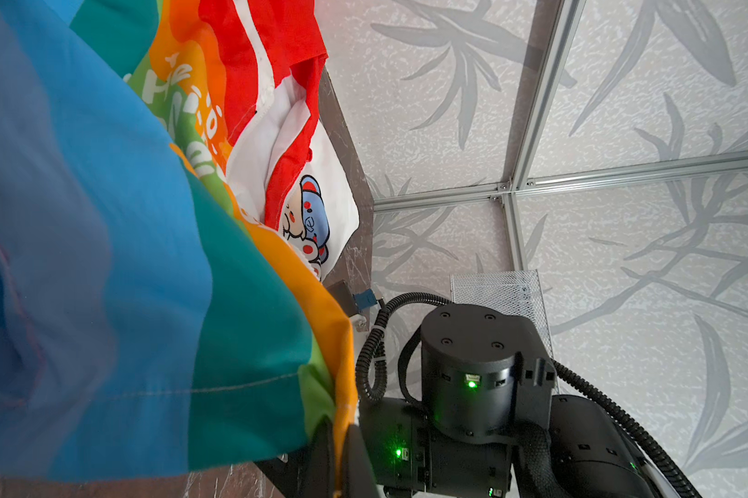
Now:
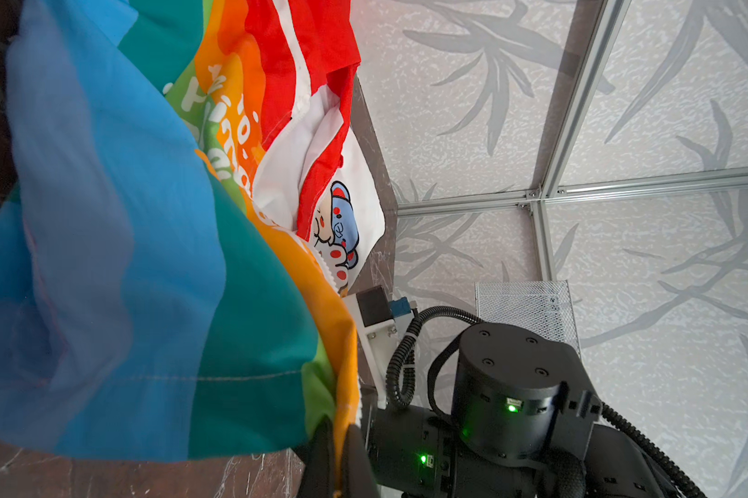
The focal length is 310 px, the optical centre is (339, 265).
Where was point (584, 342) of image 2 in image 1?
[554, 328]
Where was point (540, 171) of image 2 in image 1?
[509, 164]
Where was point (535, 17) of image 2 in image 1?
[499, 12]
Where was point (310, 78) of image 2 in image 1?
[272, 69]
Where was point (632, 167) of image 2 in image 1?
[595, 158]
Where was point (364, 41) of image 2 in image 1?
[332, 34]
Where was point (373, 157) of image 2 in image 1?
[345, 152]
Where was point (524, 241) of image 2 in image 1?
[497, 233]
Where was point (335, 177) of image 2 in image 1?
[305, 171]
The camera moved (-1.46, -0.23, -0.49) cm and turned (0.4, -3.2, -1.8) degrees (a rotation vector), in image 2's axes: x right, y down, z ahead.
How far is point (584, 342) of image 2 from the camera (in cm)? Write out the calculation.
Match in image 1: (554, 328)
Lens distortion: small
Without the rotation = (554, 328) rotated by (-0.4, 3.2, 1.8) degrees = (579, 340)
Parallax in x = 579 - 584 = -5 px, too small to triangulate
Depth by eye ≈ 69.2 cm
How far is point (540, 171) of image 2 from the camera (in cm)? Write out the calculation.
Match in image 1: (509, 164)
Lens distortion: small
Without the rotation = (509, 164) rotated by (-0.4, 3.2, 1.8) degrees = (535, 169)
Parallax in x = 535 - 540 = -5 px, too small to triangulate
Depth by eye ≈ 77.4 cm
